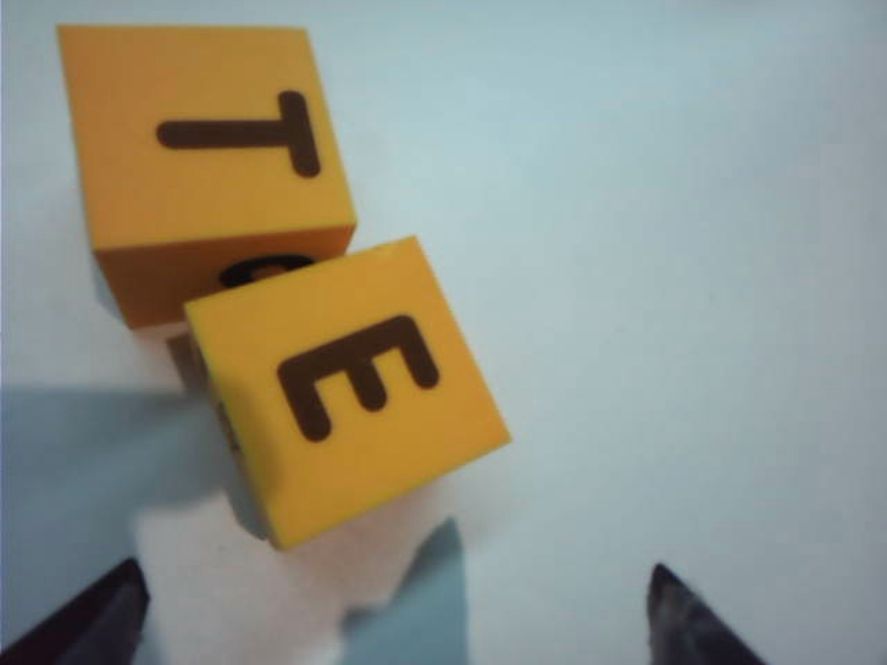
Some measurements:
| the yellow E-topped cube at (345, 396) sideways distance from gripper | Left by 1.2 cm |
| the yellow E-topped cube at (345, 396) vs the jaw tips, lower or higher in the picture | Higher |
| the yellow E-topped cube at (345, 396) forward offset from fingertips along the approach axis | 3.5 cm |
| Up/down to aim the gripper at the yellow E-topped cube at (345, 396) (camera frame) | Up |
